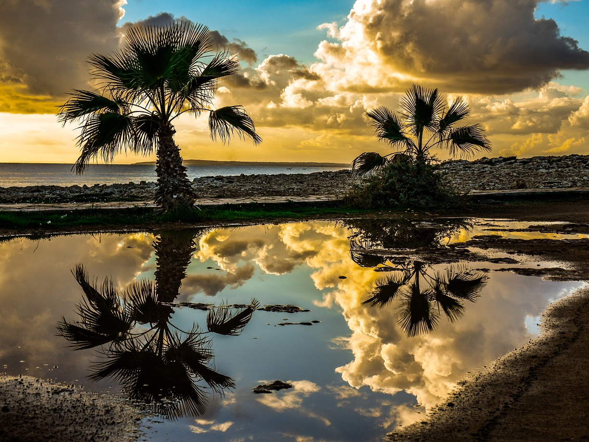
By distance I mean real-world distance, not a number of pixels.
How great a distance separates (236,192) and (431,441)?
722 inches

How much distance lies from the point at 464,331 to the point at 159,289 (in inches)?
138

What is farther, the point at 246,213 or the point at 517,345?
the point at 246,213

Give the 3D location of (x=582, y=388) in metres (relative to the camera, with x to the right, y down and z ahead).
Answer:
(1.90, 1.10, 3.28)

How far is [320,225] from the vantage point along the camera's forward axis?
39.2ft

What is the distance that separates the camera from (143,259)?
25.5ft

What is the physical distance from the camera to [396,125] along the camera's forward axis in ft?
50.1

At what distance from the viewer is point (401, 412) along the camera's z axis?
312cm

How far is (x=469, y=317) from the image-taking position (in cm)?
495

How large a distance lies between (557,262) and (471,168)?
78.8 ft

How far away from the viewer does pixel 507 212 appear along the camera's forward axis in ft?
46.8

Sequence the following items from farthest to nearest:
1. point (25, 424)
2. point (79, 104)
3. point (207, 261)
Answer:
point (79, 104) > point (207, 261) > point (25, 424)

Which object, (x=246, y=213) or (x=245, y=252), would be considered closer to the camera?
(x=245, y=252)

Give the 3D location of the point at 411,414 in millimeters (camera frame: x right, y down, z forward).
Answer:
(723, 1198, 3087)

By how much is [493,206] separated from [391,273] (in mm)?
10462

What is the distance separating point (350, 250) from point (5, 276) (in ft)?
16.9

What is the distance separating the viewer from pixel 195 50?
37.3ft

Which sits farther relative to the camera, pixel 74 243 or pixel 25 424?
pixel 74 243

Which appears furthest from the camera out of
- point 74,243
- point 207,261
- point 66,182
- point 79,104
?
point 66,182

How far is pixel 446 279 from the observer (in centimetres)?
640

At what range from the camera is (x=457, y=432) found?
9.24 ft

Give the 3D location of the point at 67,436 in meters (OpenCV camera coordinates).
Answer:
(-1.25, 1.19, 2.76)

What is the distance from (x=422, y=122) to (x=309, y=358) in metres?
12.6
